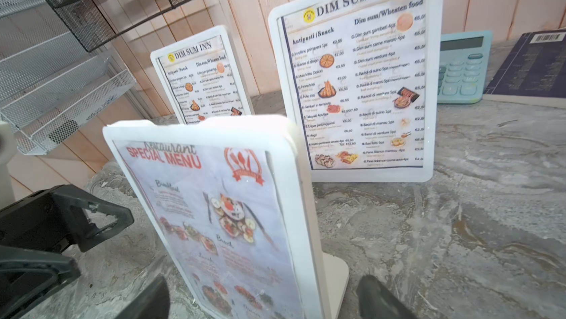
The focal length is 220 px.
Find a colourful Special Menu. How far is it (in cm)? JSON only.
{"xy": [357, 38], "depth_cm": 24.8}
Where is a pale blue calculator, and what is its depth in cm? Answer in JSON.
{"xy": [464, 47], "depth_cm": 38.2}
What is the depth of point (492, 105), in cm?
32.6
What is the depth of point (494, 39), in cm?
43.9
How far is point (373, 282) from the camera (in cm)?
8.3
